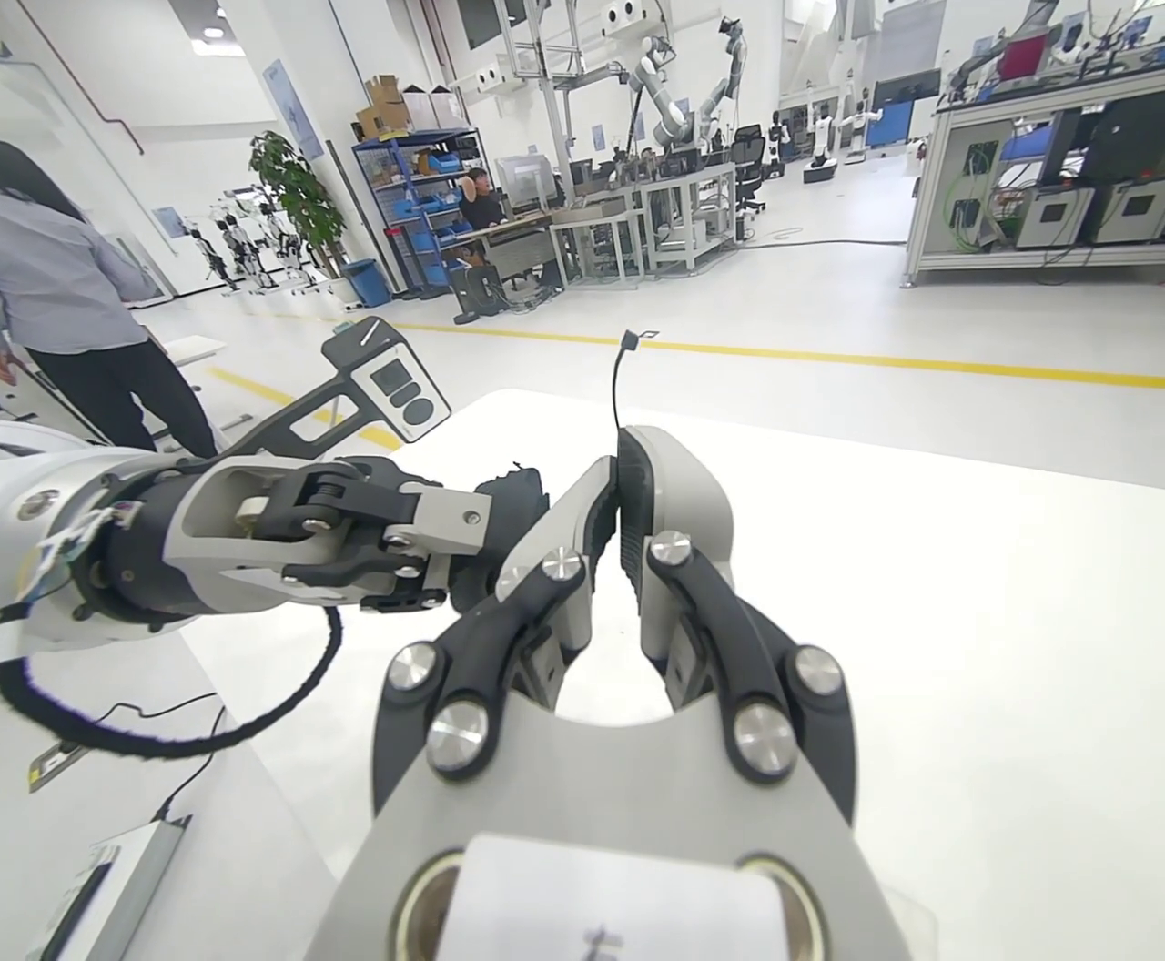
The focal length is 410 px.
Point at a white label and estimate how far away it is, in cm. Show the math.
Location: (523, 899)
Edge pixels: (453, 897), (779, 897)
Span in the image = 779 - 453 = 326 px
Actual span ≈ 3.5 cm
Distance from the camera = focal length × actual span / span in the image = 410 × 3.5 / 326 = 4.4 cm
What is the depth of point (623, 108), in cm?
448.8
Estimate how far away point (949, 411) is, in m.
1.620
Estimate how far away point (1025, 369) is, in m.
1.743
